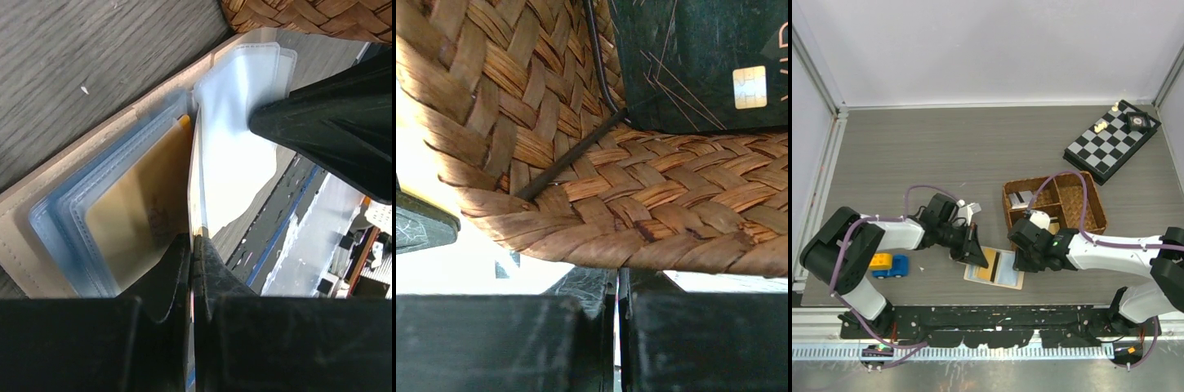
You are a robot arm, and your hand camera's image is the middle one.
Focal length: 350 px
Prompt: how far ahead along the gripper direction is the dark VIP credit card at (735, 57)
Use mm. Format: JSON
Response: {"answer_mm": 8}

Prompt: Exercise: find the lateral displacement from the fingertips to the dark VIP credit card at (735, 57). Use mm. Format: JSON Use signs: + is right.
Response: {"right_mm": 33}

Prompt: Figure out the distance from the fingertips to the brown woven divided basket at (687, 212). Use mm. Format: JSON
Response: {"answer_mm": 87}

